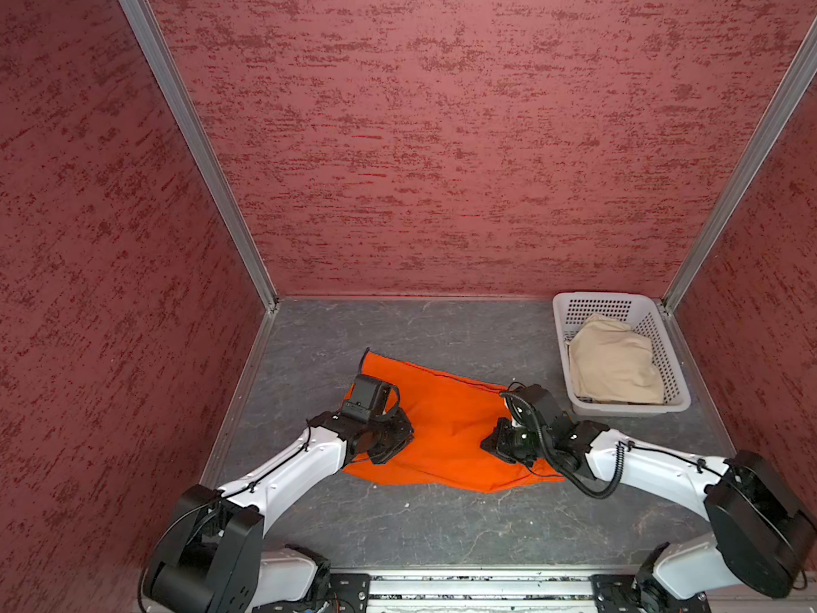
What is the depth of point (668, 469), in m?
0.520
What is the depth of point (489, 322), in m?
1.188
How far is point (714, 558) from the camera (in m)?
0.525
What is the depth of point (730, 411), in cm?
102.2
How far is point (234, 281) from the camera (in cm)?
108.2
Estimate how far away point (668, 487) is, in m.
0.528
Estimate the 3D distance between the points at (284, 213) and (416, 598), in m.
0.913
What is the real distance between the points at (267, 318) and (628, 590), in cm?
113.0
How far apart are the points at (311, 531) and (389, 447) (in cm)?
24.3
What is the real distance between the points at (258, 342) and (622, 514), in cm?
102.8
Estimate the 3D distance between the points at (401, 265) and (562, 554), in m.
0.809
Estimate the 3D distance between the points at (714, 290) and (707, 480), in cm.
78.1
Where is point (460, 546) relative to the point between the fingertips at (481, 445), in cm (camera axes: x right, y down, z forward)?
-4.5, 18.3, -5.0
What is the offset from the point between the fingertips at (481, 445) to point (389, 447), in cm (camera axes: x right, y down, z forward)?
-17.8, -1.7, -8.6
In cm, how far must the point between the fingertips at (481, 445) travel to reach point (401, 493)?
20.0
